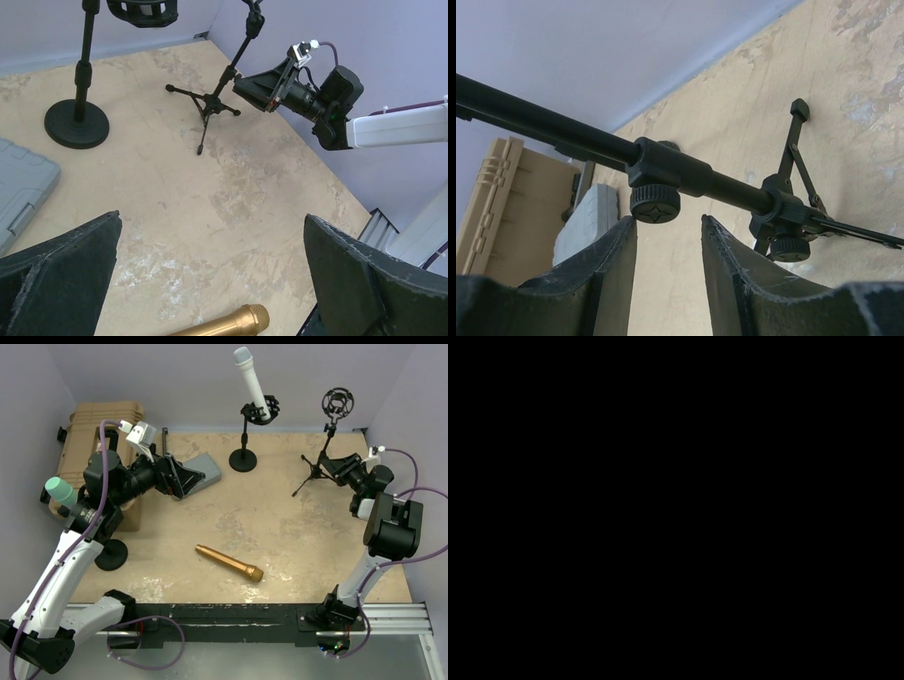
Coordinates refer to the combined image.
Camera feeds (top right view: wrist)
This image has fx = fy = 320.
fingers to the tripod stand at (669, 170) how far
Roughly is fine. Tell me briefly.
The distance separating the tripod stand at (669, 170) from the fingertips is 3 centimeters.
